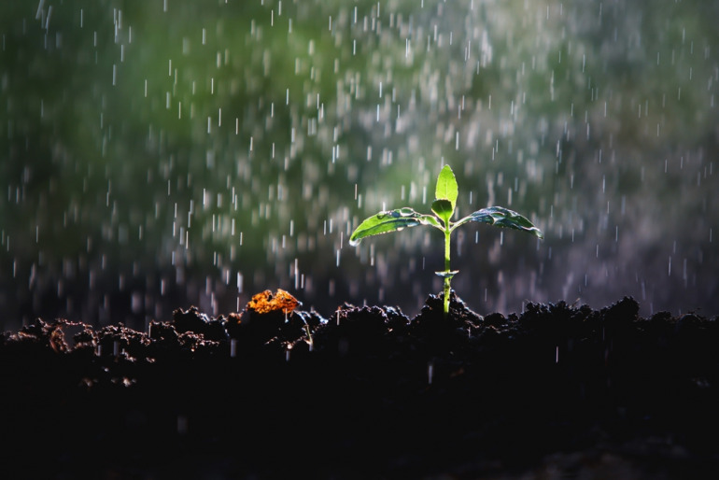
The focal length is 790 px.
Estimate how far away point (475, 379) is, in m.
0.29
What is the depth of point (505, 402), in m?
0.28
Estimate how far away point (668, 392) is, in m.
0.27
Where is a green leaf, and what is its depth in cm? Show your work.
Pixel: (391, 223)
Opposite edges: (352, 232), (430, 215)
Size in pixels = sqrt((430 - 352)^2 + (232 - 215)^2) = 80 px
True size: about 3.5 cm
Distance from the camera = focal length * true size / size in pixels = 790 * 3.5 / 80 = 34.6 cm
